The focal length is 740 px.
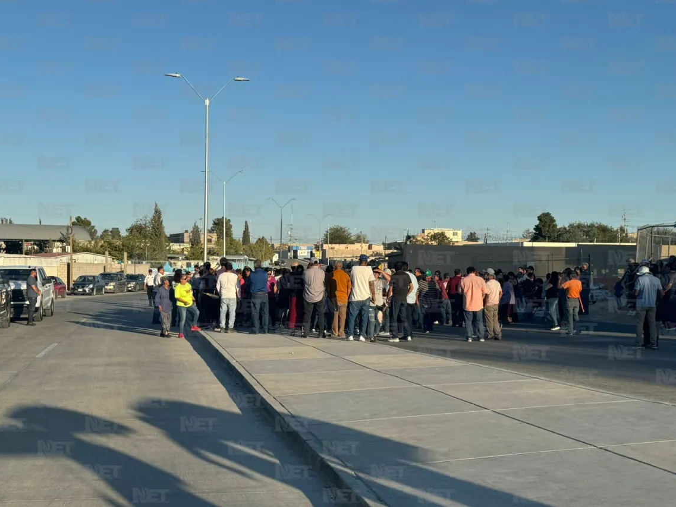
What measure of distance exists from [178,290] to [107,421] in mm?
10060

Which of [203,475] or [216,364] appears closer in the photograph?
[203,475]

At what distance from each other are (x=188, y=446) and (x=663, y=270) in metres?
15.2

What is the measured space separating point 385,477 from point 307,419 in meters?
2.25

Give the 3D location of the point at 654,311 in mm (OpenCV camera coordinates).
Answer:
(6599, 1217, 15503)

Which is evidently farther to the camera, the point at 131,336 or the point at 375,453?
the point at 131,336

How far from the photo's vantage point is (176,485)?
6.23m

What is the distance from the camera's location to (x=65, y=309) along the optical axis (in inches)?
1292

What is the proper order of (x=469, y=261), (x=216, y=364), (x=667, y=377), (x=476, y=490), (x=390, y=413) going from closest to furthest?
(x=476, y=490) < (x=390, y=413) < (x=667, y=377) < (x=216, y=364) < (x=469, y=261)

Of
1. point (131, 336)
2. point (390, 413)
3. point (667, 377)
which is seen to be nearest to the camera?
point (390, 413)

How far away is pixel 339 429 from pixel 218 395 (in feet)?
11.3

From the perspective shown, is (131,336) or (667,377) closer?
(667,377)

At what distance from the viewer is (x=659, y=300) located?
16.1 metres

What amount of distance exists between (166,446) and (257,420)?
1.52m

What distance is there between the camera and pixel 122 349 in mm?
16567

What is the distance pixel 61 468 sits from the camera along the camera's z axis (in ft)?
22.1

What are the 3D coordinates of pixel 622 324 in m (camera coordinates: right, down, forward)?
(8.47, 2.11, 22.13)

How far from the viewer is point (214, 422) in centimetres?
876

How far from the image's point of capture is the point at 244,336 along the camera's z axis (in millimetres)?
18452

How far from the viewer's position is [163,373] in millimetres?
12825

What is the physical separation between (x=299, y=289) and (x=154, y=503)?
13757 millimetres

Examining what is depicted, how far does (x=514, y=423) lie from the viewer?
7.79 meters

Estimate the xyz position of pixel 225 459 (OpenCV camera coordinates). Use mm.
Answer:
(-1090, 1991, 7075)
